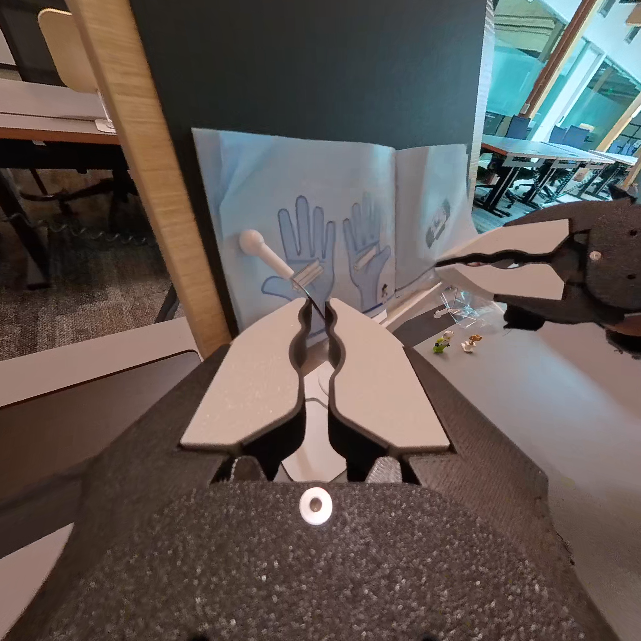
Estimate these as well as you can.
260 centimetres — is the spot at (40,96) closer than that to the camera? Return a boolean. true
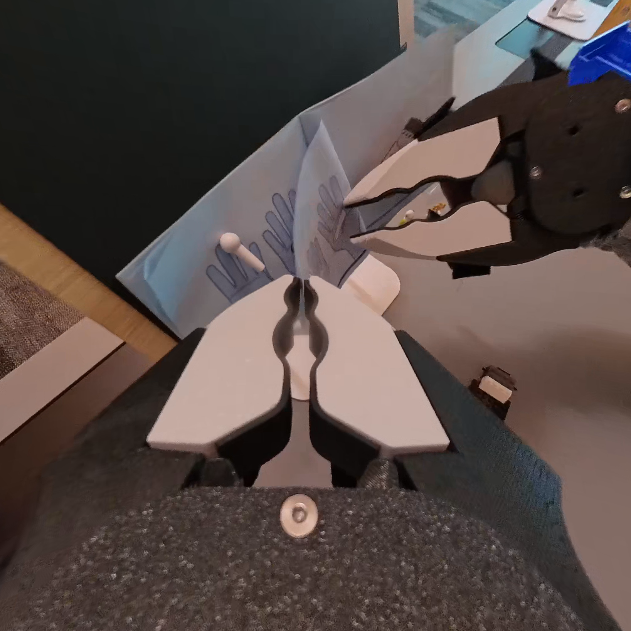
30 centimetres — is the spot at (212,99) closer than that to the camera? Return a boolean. true
